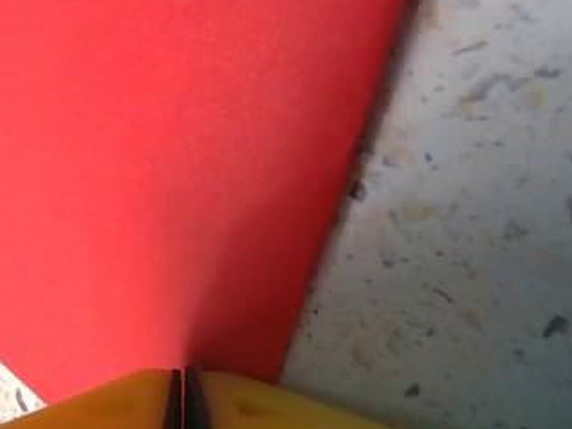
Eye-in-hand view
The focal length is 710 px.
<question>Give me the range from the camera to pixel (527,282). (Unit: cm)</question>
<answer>The camera's distance to pixel (527,282) comes out to 7.1 centimetres.</answer>
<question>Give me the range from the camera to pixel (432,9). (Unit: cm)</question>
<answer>The camera's distance to pixel (432,9) comes out to 6.8 centimetres.</answer>
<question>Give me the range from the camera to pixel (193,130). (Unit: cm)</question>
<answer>The camera's distance to pixel (193,130) comes out to 8.2 centimetres.</answer>
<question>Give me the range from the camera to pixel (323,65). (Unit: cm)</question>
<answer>The camera's distance to pixel (323,65) comes out to 7.2 centimetres.</answer>
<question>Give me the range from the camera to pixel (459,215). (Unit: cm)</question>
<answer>The camera's distance to pixel (459,215) comes out to 7.2 centimetres.</answer>
